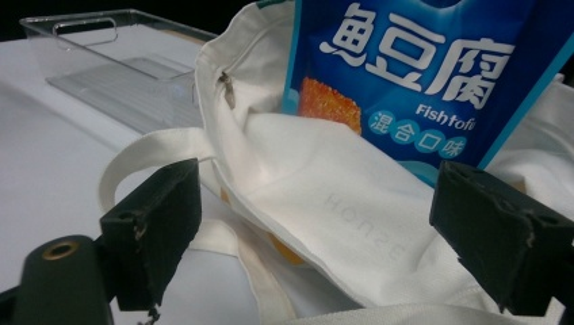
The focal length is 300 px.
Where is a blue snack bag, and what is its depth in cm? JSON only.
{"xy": [427, 71], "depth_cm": 17.5}
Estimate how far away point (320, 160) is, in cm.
18.6
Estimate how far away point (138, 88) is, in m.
0.287
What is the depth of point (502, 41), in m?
0.153
